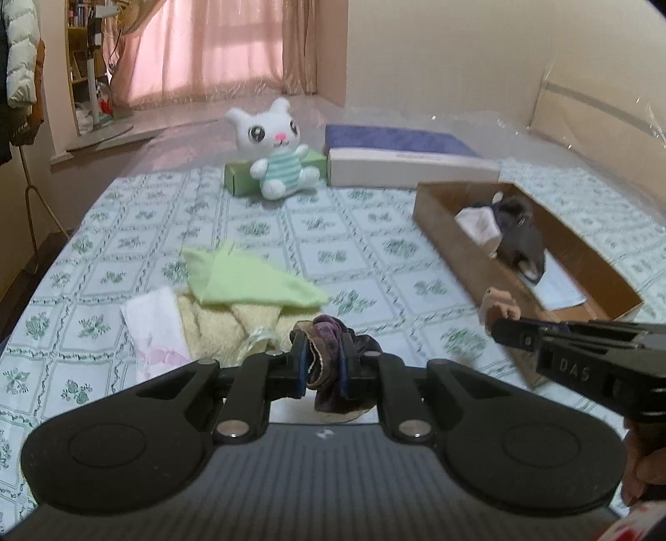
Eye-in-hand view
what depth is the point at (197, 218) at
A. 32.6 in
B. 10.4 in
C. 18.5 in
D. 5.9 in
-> C
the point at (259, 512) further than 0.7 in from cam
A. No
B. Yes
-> B
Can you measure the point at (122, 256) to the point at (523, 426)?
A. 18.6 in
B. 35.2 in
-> A
